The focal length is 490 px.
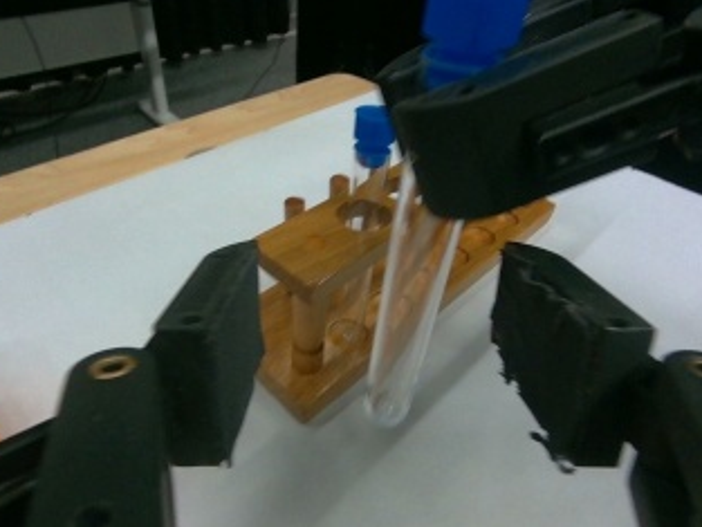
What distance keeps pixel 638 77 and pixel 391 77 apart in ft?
0.132

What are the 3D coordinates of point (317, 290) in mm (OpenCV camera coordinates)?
(-12, 9, 166)

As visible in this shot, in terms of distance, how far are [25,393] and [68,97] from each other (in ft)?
6.560

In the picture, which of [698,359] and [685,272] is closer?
[698,359]

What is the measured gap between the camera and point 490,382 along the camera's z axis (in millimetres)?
246

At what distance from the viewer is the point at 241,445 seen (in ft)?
0.687

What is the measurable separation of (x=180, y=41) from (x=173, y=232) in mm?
2146

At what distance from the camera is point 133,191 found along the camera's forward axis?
0.344 metres

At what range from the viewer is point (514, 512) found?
0.651 ft

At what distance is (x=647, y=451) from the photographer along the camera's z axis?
70mm

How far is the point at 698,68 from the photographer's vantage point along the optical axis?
0.072m

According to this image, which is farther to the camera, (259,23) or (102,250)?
(259,23)

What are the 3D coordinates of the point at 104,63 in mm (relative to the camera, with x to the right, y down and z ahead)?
(-1012, -819, 1950)

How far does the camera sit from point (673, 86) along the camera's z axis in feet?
0.239

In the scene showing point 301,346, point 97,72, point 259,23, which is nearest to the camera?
point 301,346

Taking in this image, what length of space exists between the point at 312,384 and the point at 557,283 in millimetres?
154

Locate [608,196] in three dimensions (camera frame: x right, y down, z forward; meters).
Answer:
(0.203, -0.053, 0.389)

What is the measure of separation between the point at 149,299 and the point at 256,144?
0.188 m

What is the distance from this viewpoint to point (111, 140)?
1.632 meters

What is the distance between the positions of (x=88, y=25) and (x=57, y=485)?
5.803ft

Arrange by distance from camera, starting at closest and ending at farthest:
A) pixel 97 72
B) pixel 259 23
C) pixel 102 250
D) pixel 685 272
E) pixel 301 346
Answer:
1. pixel 301 346
2. pixel 102 250
3. pixel 685 272
4. pixel 97 72
5. pixel 259 23

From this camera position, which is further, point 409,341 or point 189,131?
point 189,131

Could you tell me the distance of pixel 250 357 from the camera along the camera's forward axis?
0.094m
